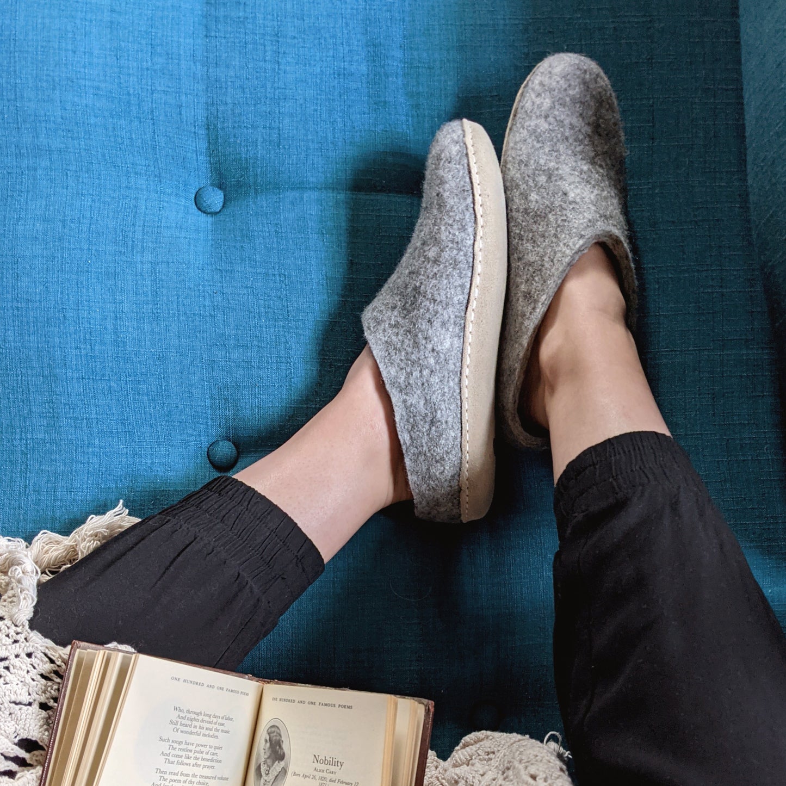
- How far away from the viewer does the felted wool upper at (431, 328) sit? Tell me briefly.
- About 0.700 m.
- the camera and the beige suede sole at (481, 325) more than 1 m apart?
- no
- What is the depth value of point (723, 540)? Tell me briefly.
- I'd estimate 0.567 m.
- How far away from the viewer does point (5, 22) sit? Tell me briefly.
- 0.732 m, roughly.
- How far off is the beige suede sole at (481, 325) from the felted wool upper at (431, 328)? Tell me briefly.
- My estimate is 0.033 m.
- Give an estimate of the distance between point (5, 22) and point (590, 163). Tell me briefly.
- Around 0.408 m.
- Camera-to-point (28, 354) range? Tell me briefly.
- 0.707 m.
